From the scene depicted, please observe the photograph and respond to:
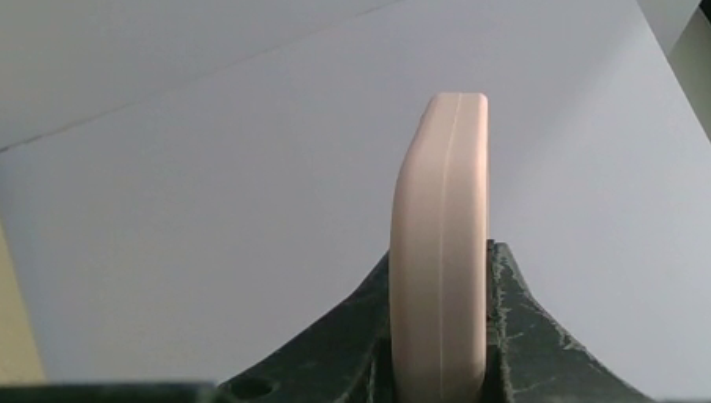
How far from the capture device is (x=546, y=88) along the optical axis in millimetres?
950

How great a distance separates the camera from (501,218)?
0.896 m

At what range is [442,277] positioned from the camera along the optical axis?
0.085 metres

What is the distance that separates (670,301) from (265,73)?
639mm

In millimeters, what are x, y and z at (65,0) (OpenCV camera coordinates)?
(-297, -211, 756)

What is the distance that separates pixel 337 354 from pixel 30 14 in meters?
0.775

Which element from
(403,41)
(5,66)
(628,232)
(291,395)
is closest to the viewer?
(291,395)

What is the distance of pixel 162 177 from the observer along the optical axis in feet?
3.099

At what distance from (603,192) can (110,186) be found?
0.652 m

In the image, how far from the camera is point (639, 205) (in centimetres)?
89.0

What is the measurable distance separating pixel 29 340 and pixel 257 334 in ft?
0.796

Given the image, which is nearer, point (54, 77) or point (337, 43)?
point (54, 77)

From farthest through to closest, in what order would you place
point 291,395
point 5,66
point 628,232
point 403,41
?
point 403,41 → point 628,232 → point 5,66 → point 291,395

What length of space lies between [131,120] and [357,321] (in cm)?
93.1

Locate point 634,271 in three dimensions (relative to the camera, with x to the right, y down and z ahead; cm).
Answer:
(37.1, 9.6, 86.1)

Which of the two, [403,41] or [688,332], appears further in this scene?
[403,41]

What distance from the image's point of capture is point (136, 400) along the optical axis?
3.8cm

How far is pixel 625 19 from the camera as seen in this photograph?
978 millimetres

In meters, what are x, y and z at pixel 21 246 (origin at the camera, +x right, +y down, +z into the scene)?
(-0.402, 0.051, 0.928)

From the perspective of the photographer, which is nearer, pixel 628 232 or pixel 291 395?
pixel 291 395

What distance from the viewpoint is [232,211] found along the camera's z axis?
0.922m

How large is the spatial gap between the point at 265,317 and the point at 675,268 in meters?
0.536

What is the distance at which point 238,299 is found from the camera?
88.6cm
